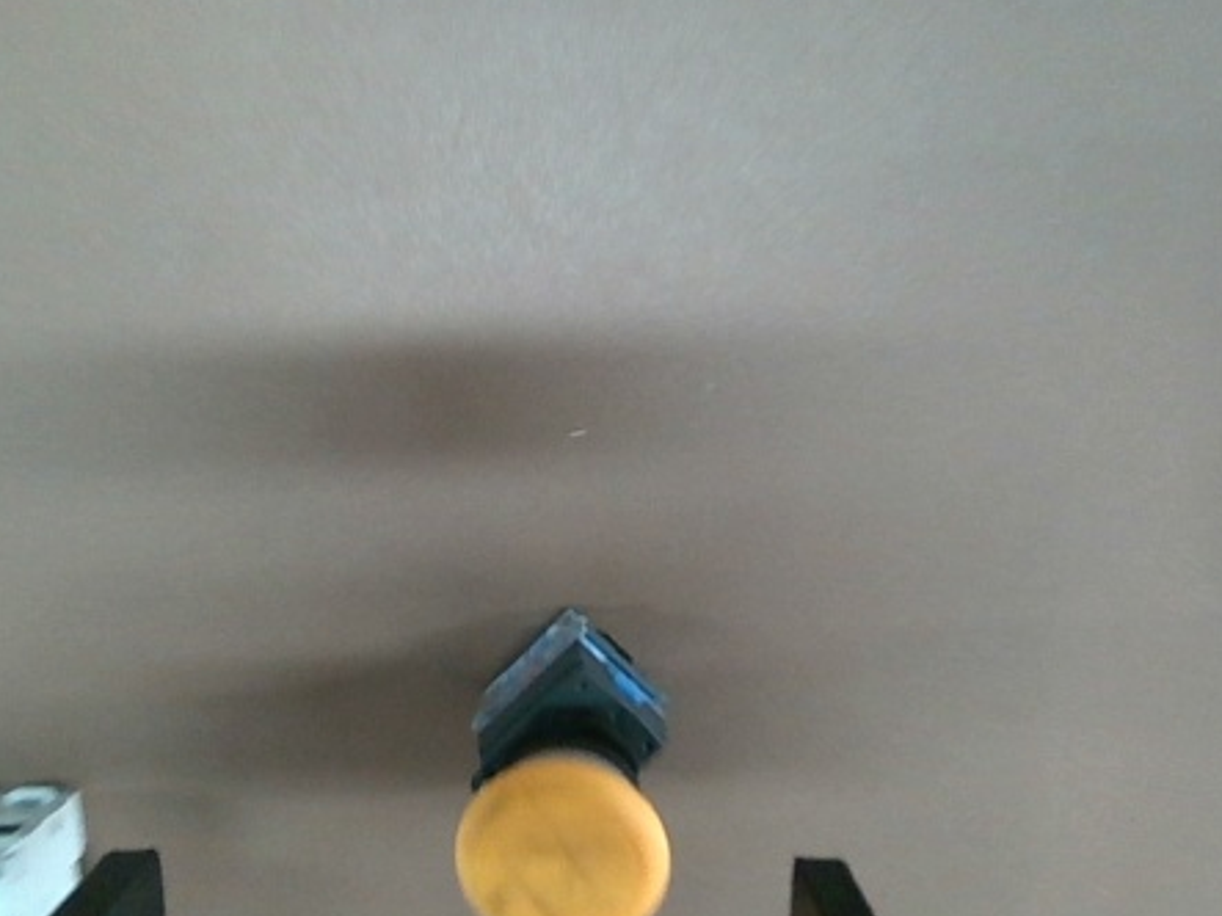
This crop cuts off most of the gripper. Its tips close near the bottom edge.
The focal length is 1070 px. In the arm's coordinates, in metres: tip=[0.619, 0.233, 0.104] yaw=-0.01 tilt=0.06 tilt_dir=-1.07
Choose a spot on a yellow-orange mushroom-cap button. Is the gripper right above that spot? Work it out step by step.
Yellow-orange mushroom-cap button: at (561, 845)
Spot straight below the gripper: (492, 806)
Offset right in the image: about 0.012 m
Offset up in the image: about -0.006 m
Image right, in the arm's axes = (cos(yaw), sin(yaw)) = (cos(-0.01), sin(-0.01)) = (1.000, -0.010)
Image up, in the arm's axes = (-sin(yaw), cos(yaw)) = (0.010, 1.000)
Move = offset right * image right + offset up * image up = 0.012 * (1.000, -0.010) + (-0.006) * (0.010, 1.000) = (0.012, -0.006) m
Goal = tip + move = (0.619, 0.233) + (0.012, -0.006) = (0.631, 0.227) m
Length of the move = sqrt(0.012^2 + (-0.006)^2) = 0.013 m
Lined up (within 0.02 m)? 0.013 < 0.02, so yes
